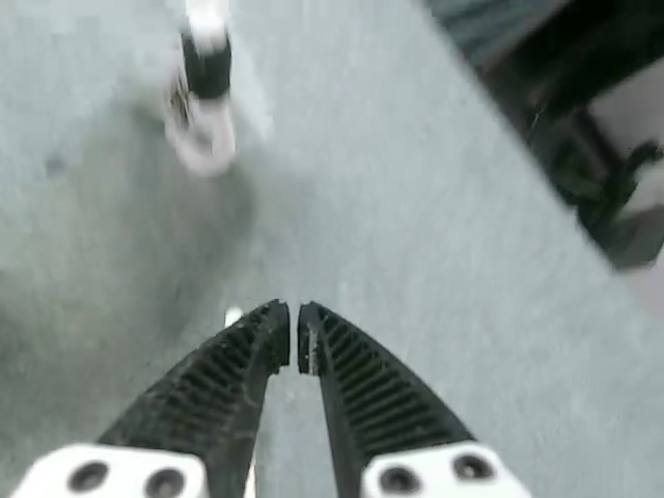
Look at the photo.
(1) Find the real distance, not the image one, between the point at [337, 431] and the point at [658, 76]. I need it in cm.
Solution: 173.4
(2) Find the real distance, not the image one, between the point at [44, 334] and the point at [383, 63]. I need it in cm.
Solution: 36.7
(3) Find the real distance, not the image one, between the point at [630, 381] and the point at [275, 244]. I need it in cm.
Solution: 39.3
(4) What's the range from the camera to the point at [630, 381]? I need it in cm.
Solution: 48.0
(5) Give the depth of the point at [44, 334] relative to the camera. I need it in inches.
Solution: 11.6
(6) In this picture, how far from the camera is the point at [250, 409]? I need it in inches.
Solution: 4.0
